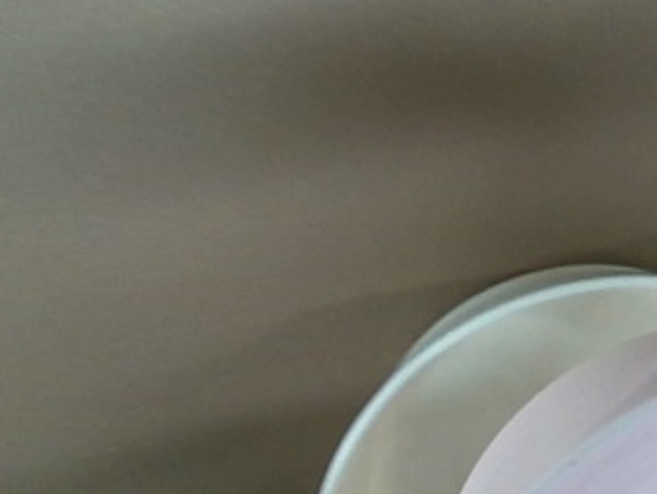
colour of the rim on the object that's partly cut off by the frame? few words white, slightly bluish
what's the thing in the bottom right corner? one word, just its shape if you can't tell Round
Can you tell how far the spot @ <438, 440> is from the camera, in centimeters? 22.3
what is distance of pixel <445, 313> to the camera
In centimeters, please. 22.2
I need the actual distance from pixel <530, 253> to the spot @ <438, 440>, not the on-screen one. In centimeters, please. 4.9
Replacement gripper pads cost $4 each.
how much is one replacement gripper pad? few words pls $4 each
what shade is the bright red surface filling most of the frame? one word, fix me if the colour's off Brown
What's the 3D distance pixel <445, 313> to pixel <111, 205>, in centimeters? 7.6
